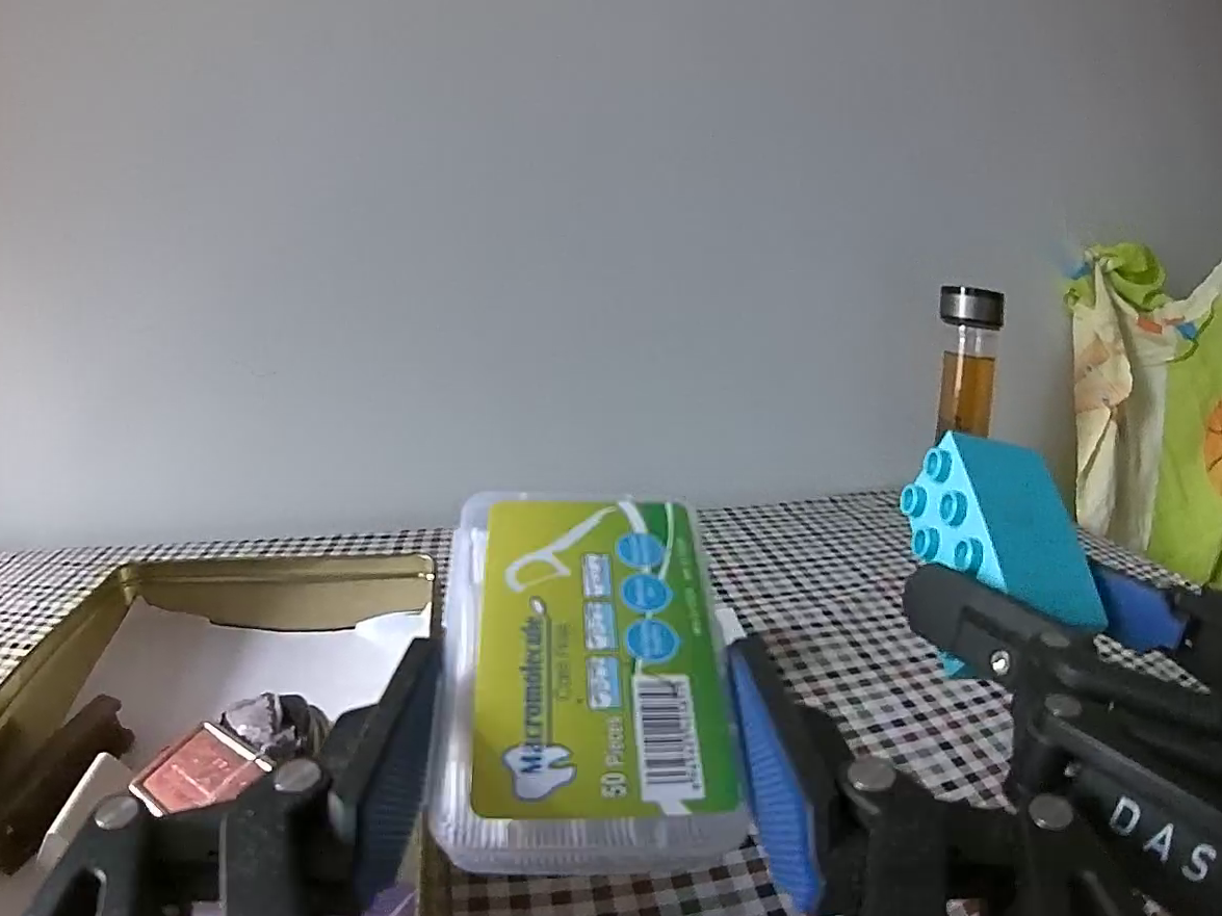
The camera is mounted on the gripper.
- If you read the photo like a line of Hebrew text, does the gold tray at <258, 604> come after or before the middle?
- after
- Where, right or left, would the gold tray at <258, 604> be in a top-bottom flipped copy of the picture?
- left
